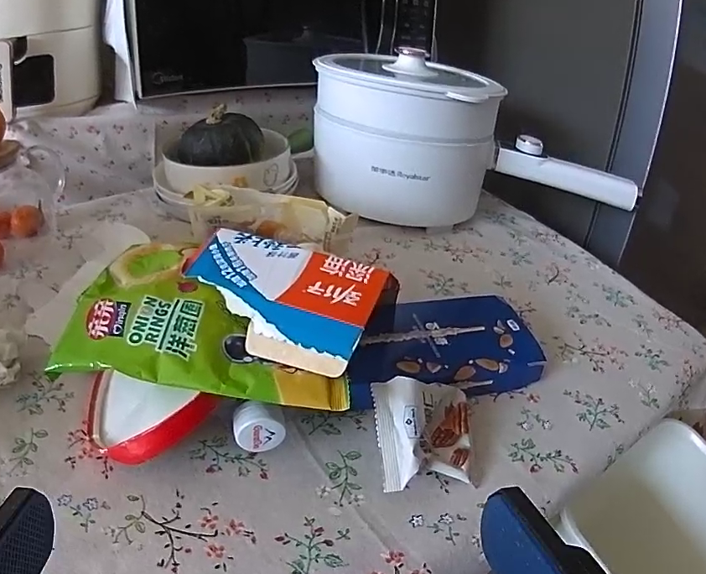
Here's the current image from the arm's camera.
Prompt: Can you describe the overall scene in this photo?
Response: A table covered with a floral cloth holds a pile of snack packaging, including a green onion rings bag, a blue, white and orange box and a dark blue box. Behind the pile are a white pot with a long handle and a dark green squash in a bowl, with dark appliances at the back. Two dark gripper fingers reach in at the bottom of the view.

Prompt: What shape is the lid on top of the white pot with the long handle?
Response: Round

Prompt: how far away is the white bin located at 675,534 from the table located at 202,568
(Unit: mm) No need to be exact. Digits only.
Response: 520

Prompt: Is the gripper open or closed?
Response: Open

